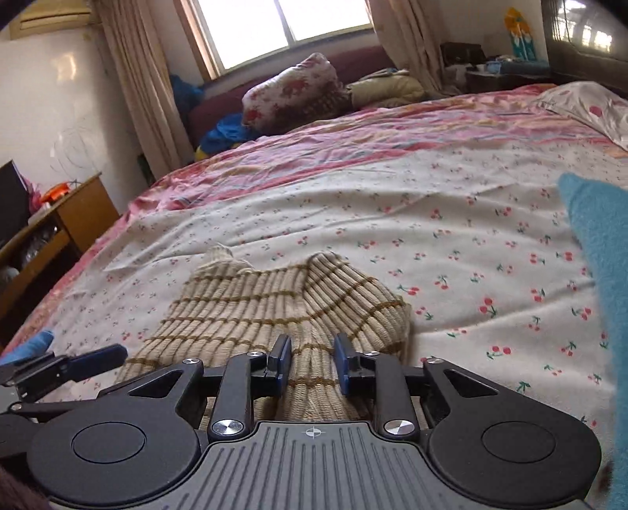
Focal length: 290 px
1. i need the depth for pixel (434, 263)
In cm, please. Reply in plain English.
Estimated at 24.6 cm.
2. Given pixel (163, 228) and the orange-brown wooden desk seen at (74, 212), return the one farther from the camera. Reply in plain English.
The more distant is the orange-brown wooden desk seen at (74, 212).
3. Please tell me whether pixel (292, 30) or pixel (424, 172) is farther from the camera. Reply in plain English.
Pixel (292, 30), by depth.
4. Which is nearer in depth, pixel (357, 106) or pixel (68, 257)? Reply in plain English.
The nearer one is pixel (68, 257).
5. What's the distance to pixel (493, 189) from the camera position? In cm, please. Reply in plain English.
30.7 cm or so.
